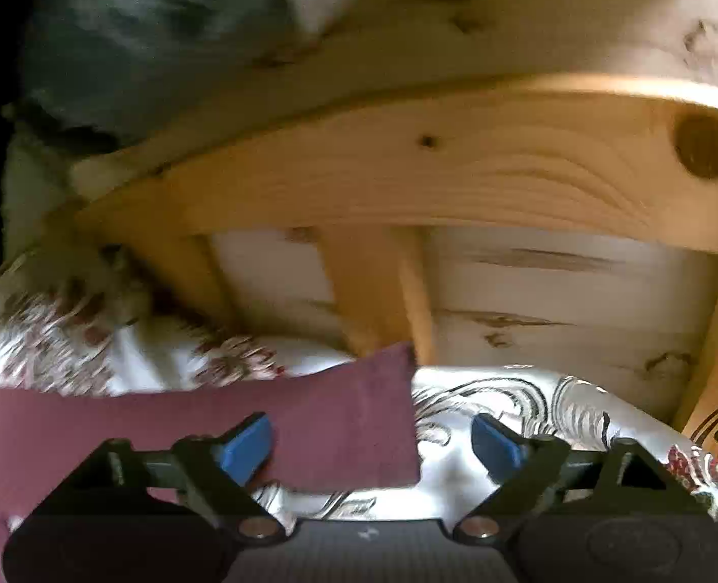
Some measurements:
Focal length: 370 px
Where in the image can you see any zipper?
No zipper visible.
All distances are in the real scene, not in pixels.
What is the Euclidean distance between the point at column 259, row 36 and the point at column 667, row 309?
204 millimeters.
